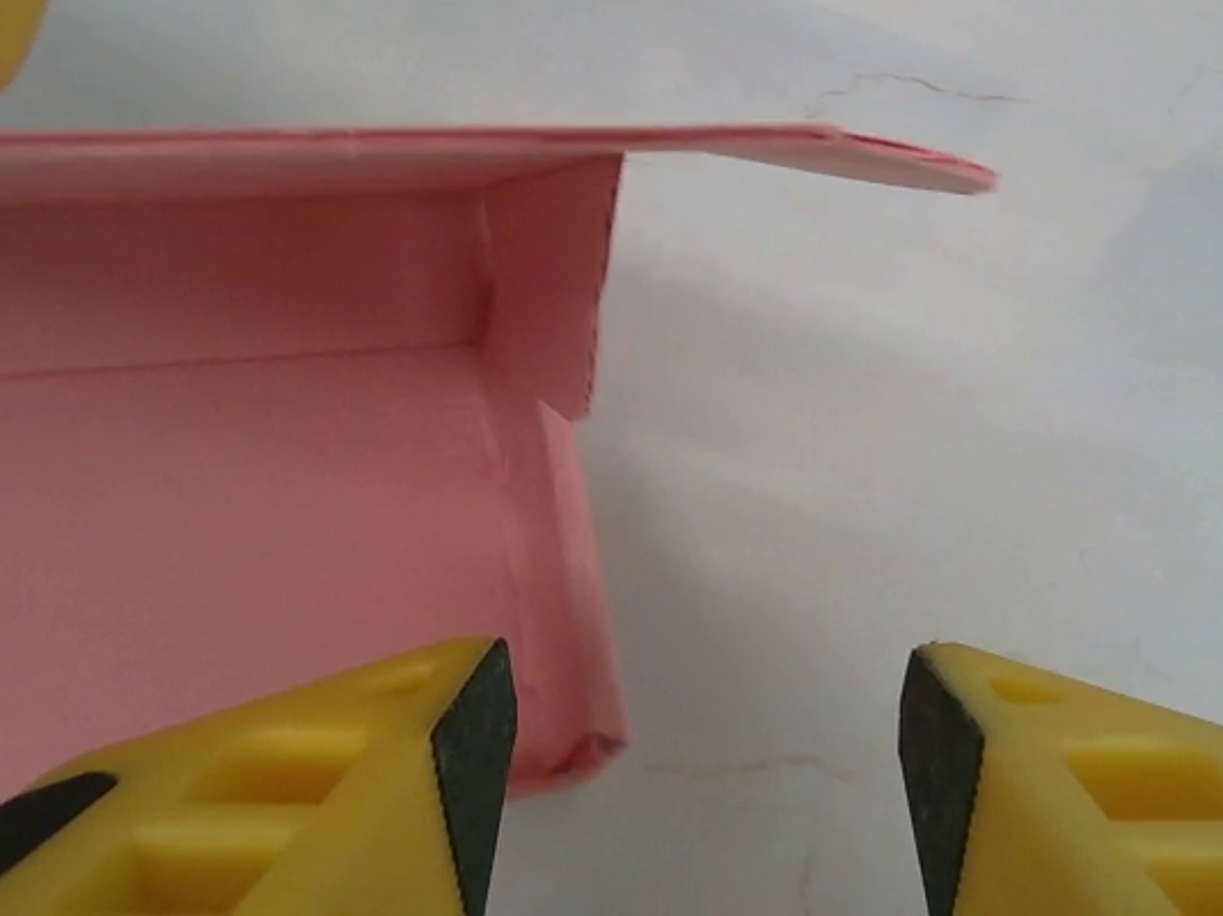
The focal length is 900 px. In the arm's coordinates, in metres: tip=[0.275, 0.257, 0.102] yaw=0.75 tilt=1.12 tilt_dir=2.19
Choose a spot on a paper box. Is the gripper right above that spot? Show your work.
Paper box: pixel (280, 367)
Where the gripper would land: (581, 830)
Gap right in the picture ≈ -0.075 m
Gap up in the picture ≈ 0.089 m
Picture right, in the arm's axes = (cos(yaw), sin(yaw)) = (cos(0.75), sin(0.75)) = (0.732, 0.682)
Picture up, in the arm's axes = (-sin(yaw), cos(yaw)) = (-0.682, 0.732)
Move = gap right × picture right + gap up × picture up = -0.075 × (0.732, 0.682) + 0.089 × (-0.682, 0.732) = (-0.116, 0.014) m
Target = tip + move = (0.275, 0.257) + (-0.116, 0.014) = (0.159, 0.271) m
Distance to move = √((-0.116)² + 0.014²) = 0.117 m
Lined up (within 0.02 m)? 0.117 ≥ 0.02, so no
